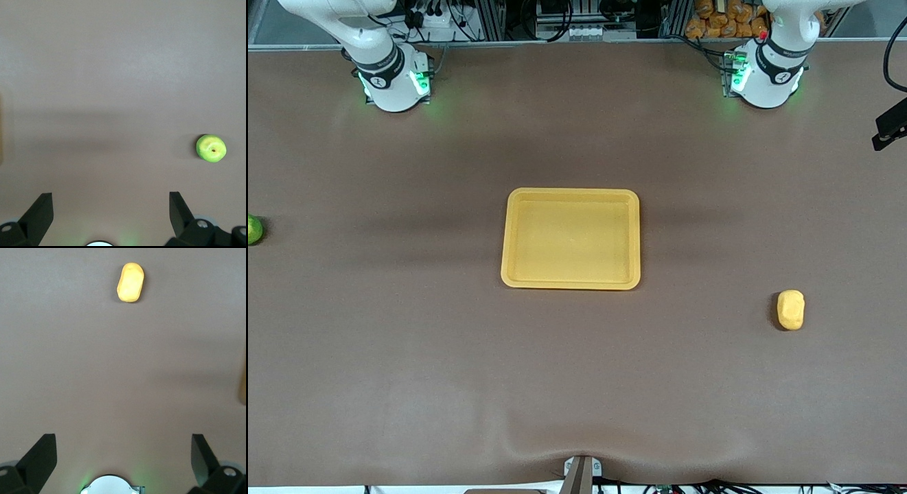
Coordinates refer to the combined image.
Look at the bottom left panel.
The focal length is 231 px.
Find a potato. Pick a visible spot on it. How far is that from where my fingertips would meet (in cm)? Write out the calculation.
Where the fingertips would meet: at (124, 449), depth ~ 16.4 cm
Potato: at (130, 282), depth ~ 53.7 cm
Ahead = object depth - fingertip depth = 53.7 - 16.4 = 37.3 cm
Right of the fingertips ~ -1.0 cm
Down from the fingertips ~ -24.9 cm
Straight-line distance = sqrt(ahead**2 + right**2 + down**2) = sqrt(37.3**2 + (-1.0)**2 + (-24.9)**2) = 44.9 cm
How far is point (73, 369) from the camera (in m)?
0.636
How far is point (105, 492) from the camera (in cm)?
68.1
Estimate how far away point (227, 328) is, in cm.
61.3
